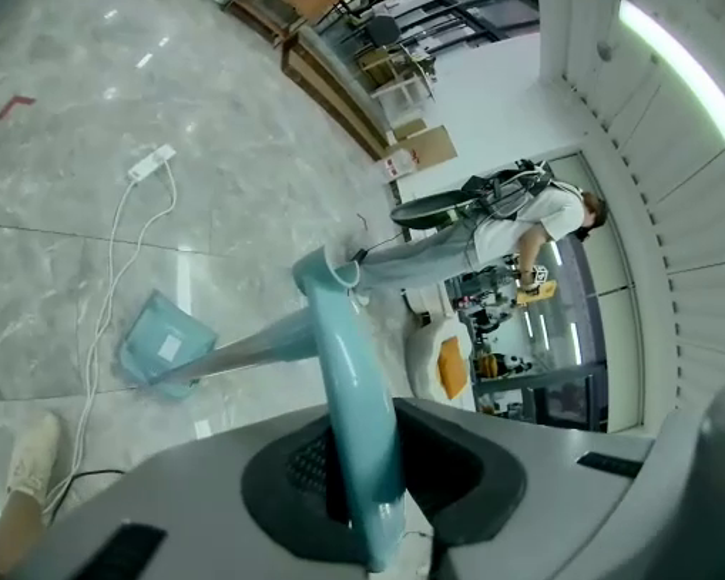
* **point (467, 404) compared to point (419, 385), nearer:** point (419, 385)
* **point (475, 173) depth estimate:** 2.25 m
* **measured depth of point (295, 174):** 1.15 m
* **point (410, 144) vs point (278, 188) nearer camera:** point (278, 188)
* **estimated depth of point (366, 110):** 2.11 m
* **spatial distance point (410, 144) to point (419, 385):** 2.98 m
